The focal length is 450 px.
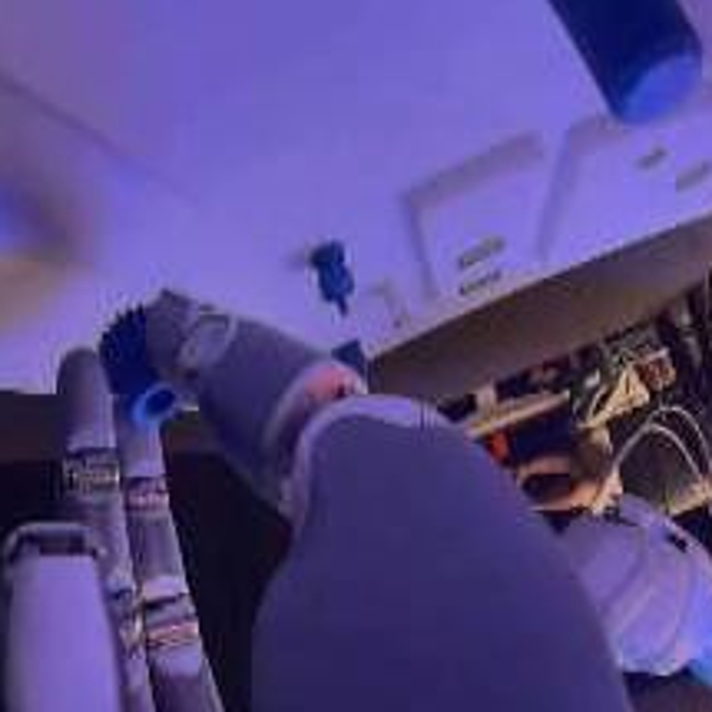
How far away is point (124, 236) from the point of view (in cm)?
12.0

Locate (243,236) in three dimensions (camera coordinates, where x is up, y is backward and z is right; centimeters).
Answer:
(3.3, -14.9, -3.6)

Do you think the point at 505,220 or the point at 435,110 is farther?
the point at 505,220

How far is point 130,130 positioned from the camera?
0.090 m

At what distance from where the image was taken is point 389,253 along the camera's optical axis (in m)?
0.202

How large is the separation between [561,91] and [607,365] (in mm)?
1316

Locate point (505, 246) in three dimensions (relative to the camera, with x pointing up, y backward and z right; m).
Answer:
(0.045, -0.222, 0.073)

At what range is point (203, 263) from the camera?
15.1 cm

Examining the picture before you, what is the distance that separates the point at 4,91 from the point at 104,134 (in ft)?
0.080

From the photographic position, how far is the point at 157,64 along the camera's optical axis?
0.080 m

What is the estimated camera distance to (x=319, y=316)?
23.2 cm

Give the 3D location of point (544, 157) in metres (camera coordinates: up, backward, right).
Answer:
(0.064, -0.169, 0.073)

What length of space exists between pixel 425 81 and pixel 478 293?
16.4 cm

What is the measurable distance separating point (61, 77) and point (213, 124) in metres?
0.037

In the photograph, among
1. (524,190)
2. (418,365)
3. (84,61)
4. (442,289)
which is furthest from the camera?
(418,365)

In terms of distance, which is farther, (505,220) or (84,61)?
(505,220)

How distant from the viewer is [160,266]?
0.141 m

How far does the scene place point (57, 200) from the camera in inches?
3.74

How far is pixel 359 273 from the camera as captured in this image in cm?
20.9

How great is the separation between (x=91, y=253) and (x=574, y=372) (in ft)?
5.378

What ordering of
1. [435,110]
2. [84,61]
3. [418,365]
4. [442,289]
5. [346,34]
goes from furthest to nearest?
1. [418,365]
2. [442,289]
3. [435,110]
4. [346,34]
5. [84,61]

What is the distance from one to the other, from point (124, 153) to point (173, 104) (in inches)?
0.64

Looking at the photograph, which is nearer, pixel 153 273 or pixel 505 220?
pixel 153 273
